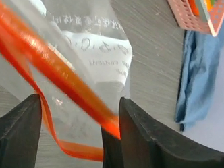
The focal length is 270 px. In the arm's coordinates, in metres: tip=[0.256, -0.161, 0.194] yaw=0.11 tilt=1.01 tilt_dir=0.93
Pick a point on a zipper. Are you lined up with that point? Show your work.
Zipper: pixel (22, 40)
Where the gripper would land, going straight down: (78, 101)
Gap right in the image ≈ -0.029 m
Gap up in the image ≈ 0.035 m
Image right, in the arm's axes = (cos(yaw), sin(yaw)) = (cos(0.11), sin(0.11)) = (0.994, 0.110)
Image up, in the arm's axes = (-sin(yaw), cos(yaw)) = (-0.110, 0.994)
Move = gap right * image right + gap up * image up = -0.029 * (0.994, 0.110) + 0.035 * (-0.110, 0.994) = (-0.033, 0.032) m
Goal = tip + move = (0.256, -0.161) + (-0.033, 0.032) = (0.223, -0.129) m
Length of the move = sqrt((-0.033)^2 + 0.032^2) = 0.046 m
Lined up (within 0.02 m)? 0.046 >= 0.02, so no
